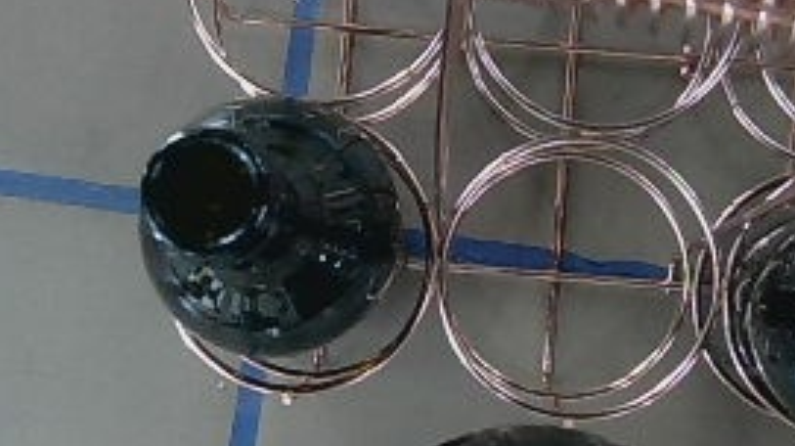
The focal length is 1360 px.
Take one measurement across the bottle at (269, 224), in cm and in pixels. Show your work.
Physical size ≈ 7.0 cm
Endpoints: (258, 98), (281, 352)
Size in pixels = √((281 − 258)² + (352 − 98)²) = 255 px
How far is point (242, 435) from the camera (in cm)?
52.8
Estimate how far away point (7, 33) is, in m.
0.530
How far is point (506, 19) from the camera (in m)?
0.526
